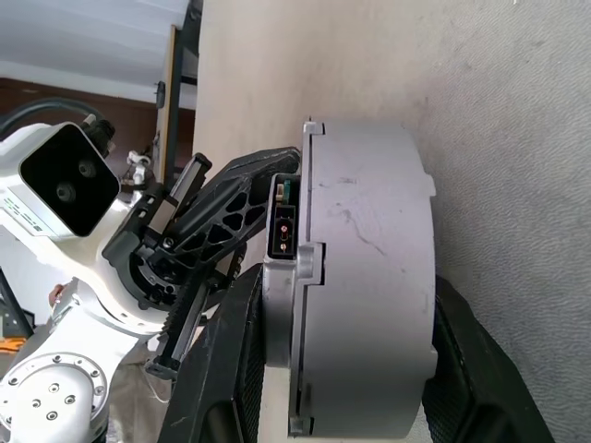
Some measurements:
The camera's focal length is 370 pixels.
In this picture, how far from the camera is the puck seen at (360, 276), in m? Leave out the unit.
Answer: 0.068
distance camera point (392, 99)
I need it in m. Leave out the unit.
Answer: 0.138
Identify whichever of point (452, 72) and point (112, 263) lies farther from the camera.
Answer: point (112, 263)
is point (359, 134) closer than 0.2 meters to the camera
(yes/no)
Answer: yes
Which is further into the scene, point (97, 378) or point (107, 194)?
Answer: point (97, 378)
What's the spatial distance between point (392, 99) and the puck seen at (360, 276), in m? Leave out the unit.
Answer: 0.094
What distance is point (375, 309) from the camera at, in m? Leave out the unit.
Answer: 0.067
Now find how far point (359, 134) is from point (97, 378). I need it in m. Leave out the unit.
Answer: 0.219
